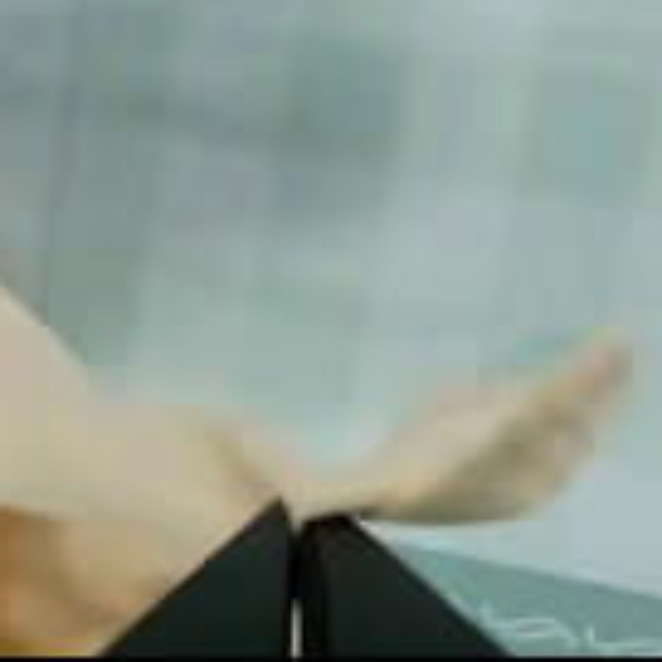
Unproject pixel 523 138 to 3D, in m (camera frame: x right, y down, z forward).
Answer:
(0.064, -0.065, 0.375)

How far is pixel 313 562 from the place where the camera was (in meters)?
0.170

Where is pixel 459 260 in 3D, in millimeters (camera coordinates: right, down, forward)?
(44, -24, 384)

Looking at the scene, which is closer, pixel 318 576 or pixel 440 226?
pixel 318 576

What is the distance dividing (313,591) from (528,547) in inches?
9.24

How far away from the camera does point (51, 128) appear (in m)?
0.395

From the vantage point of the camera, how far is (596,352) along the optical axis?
38.2cm

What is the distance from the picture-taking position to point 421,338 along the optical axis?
389 millimetres

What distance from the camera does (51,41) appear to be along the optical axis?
0.390 m

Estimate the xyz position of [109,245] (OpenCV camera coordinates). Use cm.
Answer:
(-8.0, -3.1, 39.8)

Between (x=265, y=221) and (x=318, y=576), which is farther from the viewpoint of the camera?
(x=265, y=221)

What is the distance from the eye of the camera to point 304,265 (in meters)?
0.390

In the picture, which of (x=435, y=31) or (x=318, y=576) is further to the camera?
(x=435, y=31)

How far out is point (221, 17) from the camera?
15.00 inches

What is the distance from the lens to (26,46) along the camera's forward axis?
39.1 centimetres

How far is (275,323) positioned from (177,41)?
10.4 cm

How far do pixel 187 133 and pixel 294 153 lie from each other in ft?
0.127

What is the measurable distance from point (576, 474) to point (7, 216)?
222 millimetres

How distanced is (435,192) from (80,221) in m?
0.127

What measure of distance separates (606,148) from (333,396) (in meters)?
0.125

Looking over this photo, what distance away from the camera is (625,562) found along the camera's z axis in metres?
0.389
